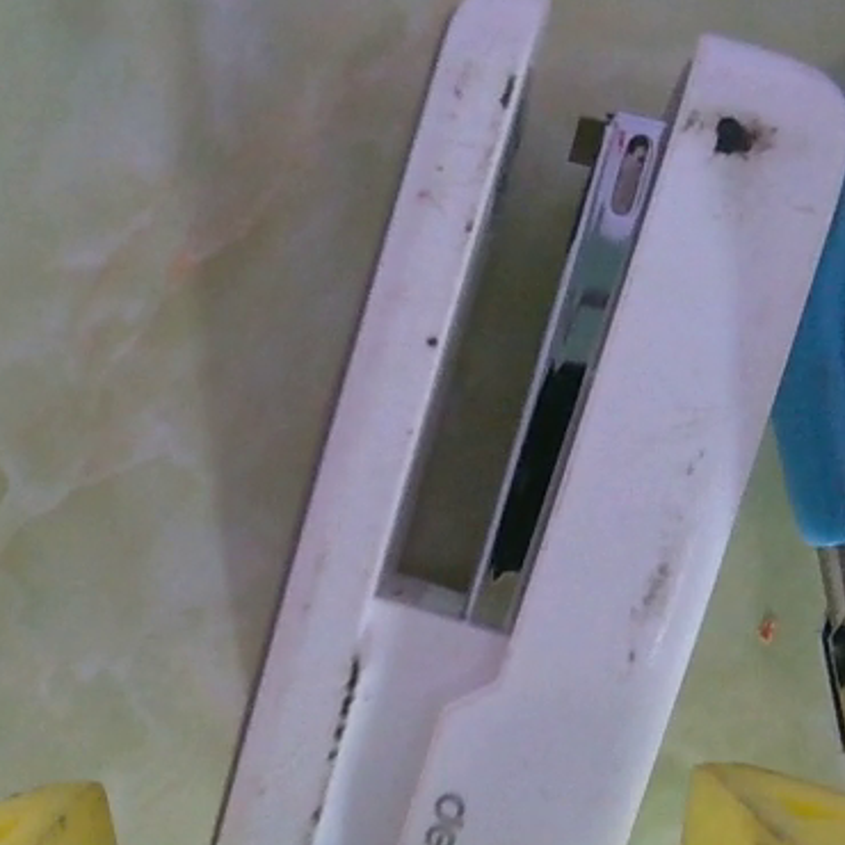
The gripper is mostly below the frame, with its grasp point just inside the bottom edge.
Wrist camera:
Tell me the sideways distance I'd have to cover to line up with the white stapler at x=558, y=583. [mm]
Looks like 14 millimeters to the right.
